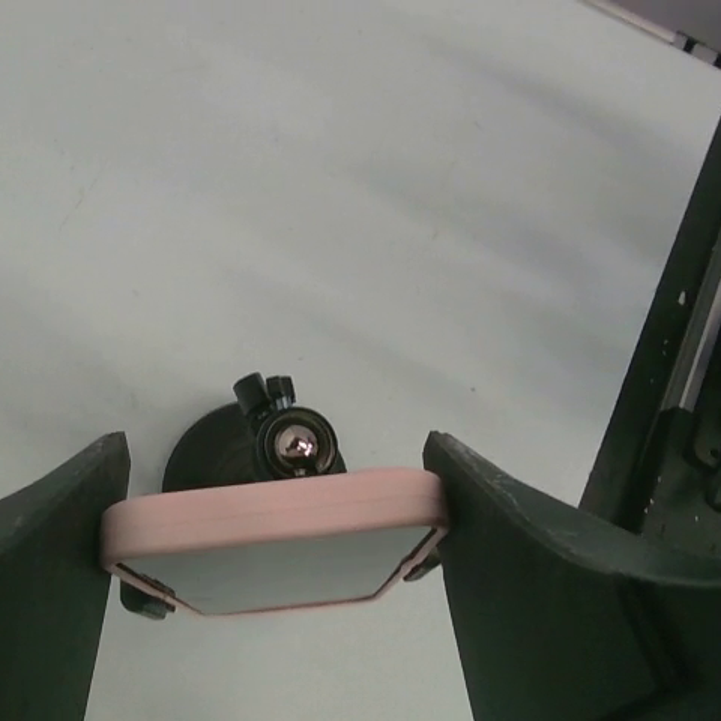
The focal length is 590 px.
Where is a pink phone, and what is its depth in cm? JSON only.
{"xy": [313, 541], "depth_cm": 12.0}
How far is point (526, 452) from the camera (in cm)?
39.0
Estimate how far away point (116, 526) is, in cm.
11.6
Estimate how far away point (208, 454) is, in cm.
36.0
